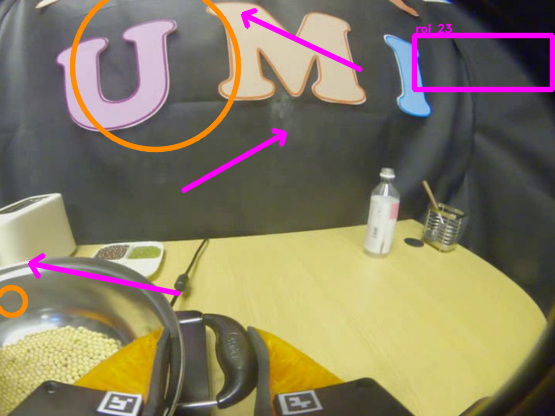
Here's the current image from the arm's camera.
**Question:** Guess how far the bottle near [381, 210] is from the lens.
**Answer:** 47.9 cm.

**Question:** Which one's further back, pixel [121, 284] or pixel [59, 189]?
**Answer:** Pixel [59, 189].

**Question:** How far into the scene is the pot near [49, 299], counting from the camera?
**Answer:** 15.5 cm.

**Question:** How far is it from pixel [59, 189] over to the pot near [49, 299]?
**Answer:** 42.1 cm.

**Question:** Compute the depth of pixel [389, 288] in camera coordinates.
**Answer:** 39.6 cm.

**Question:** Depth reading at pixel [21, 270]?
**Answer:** 14.5 cm.

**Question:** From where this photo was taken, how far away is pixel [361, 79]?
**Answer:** 53.2 cm.

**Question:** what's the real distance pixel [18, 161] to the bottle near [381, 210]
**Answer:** 84.9 cm.

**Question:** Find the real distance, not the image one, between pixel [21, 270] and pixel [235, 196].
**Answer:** 45.8 cm.

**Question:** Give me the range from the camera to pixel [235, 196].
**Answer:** 55.9 cm.

